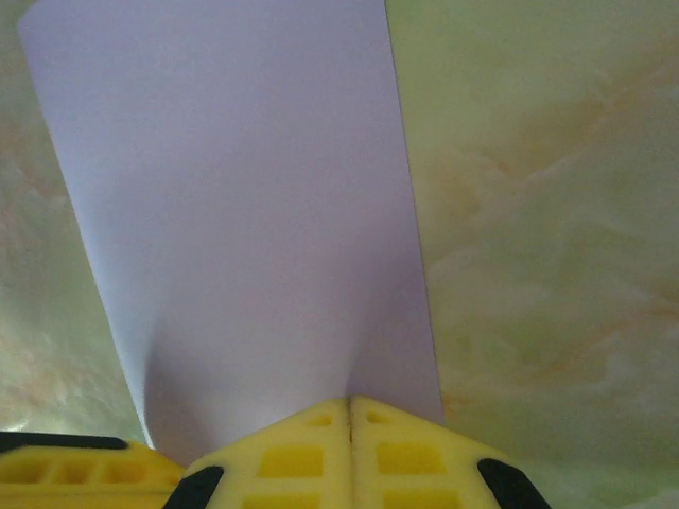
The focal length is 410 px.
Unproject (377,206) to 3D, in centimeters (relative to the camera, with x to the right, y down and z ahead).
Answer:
(0.7, -0.9, 7.8)

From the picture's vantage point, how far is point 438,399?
0.082 m

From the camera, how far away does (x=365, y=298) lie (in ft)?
0.278

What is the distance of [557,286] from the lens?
66 millimetres

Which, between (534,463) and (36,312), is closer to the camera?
(534,463)

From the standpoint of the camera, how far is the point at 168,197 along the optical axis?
107 mm

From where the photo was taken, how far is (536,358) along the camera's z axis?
71 millimetres

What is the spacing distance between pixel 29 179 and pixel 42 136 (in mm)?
20

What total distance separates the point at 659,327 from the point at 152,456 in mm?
130

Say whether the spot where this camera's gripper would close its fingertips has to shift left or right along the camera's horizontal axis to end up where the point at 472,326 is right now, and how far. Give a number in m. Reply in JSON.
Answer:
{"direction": "right", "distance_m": 0.022}

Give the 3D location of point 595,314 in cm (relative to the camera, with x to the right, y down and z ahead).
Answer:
(4.0, 0.9, 6.5)

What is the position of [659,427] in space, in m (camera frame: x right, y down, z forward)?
(0.050, 0.027, 0.064)

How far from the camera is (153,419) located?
0.140 metres

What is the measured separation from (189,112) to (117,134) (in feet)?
0.095

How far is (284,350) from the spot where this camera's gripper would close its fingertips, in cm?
2.2

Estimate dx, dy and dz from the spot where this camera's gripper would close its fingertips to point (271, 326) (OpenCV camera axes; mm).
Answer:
(-19, -19, 7)

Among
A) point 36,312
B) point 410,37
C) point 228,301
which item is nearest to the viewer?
point 410,37

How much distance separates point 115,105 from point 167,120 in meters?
0.020

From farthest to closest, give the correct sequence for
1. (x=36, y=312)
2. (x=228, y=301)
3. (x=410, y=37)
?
(x=36, y=312), (x=228, y=301), (x=410, y=37)

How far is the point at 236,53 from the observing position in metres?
0.085

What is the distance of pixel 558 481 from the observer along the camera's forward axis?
75 mm

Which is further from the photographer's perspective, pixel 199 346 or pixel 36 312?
pixel 36 312

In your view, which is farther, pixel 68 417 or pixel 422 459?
pixel 68 417

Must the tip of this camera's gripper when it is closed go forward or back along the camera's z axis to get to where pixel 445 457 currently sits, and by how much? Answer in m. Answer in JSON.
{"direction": "back", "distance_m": 0.027}

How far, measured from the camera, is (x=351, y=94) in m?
0.075

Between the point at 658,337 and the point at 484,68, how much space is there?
4.8 cm
